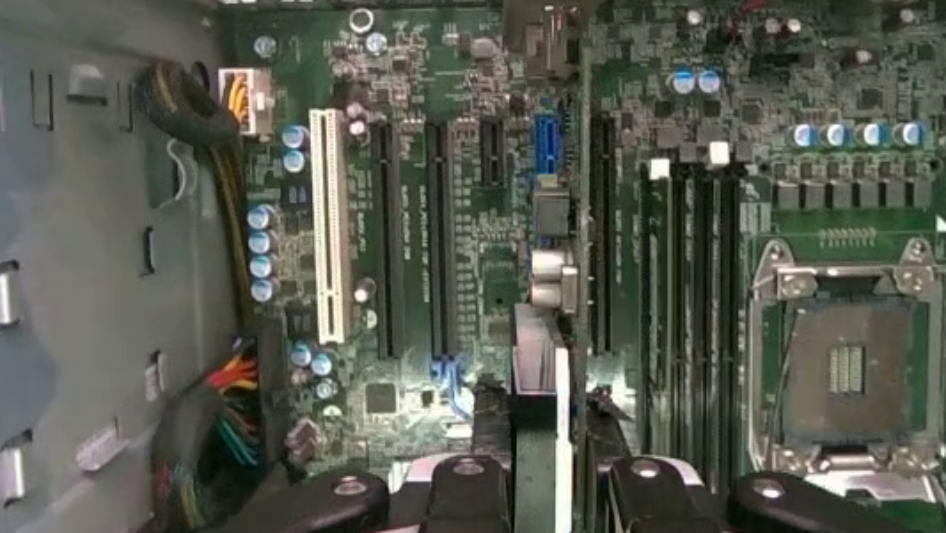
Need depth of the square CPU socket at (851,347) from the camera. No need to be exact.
27 centimetres
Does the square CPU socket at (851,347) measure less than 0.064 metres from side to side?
yes
